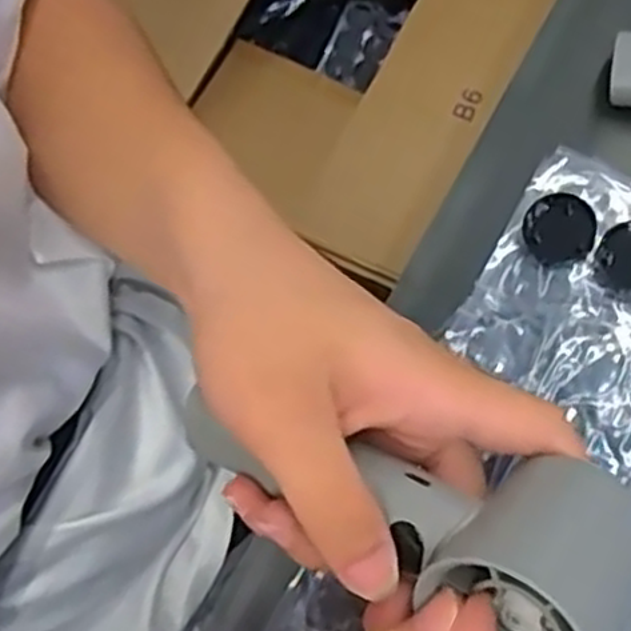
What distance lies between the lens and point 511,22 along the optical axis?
0.91 metres

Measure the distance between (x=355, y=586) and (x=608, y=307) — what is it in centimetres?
15.7

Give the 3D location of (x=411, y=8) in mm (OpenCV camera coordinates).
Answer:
(106, -336, 959)

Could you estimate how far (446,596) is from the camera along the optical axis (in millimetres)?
258

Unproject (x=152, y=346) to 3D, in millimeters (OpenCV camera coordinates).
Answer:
(-82, 15, 482)

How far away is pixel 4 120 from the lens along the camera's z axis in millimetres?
359

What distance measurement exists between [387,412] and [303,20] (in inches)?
33.05

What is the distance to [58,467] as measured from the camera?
1.470 ft

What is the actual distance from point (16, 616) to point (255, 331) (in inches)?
10.70

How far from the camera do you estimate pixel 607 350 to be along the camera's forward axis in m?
0.35

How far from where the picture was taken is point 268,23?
1027 millimetres

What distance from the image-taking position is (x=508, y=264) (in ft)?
1.22

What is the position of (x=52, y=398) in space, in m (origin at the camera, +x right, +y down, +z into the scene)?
(-0.106, 0.033, 0.388)

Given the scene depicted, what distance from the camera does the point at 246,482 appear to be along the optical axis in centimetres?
30.5

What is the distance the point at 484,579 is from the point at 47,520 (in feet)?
0.86

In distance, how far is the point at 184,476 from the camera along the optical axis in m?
0.48

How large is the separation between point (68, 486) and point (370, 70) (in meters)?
0.66
